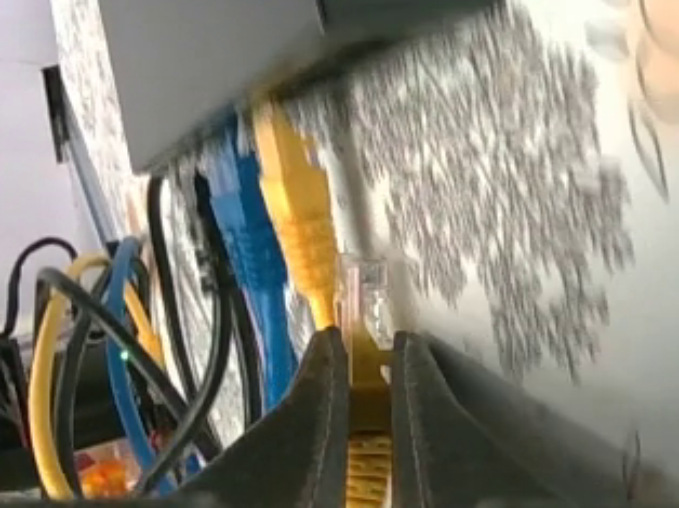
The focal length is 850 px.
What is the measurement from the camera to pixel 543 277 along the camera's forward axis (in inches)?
4.30

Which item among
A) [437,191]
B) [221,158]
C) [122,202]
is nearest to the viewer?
[437,191]

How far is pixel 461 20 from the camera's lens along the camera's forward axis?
0.109 m

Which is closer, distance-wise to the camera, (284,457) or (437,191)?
(284,457)

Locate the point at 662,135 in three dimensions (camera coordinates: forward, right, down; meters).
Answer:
(0.084, 0.033, -0.012)

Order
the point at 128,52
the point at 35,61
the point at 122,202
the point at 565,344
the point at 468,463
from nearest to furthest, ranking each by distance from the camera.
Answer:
the point at 468,463 → the point at 565,344 → the point at 128,52 → the point at 122,202 → the point at 35,61

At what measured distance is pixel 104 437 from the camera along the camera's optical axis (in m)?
0.487

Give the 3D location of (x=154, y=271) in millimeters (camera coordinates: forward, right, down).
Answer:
(403, -86, 8)

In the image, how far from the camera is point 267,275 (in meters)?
0.179

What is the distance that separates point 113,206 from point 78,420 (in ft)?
0.412

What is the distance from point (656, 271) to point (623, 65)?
0.022 m

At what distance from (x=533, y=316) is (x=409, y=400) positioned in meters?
0.021

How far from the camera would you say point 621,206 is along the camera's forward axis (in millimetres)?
92

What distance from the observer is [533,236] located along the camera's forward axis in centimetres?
11.0

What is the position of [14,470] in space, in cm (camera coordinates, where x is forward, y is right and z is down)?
(46.5, -17.4, 11.6)

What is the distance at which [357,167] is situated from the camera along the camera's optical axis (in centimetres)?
15.8

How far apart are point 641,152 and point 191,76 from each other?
0.302ft

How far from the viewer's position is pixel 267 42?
0.375ft

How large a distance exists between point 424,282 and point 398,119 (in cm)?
2.7

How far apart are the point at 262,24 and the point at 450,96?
0.028 meters

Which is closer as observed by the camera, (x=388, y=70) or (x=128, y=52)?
(x=388, y=70)

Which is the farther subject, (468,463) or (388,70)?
(388,70)

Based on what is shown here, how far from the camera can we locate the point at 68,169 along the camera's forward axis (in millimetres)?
767
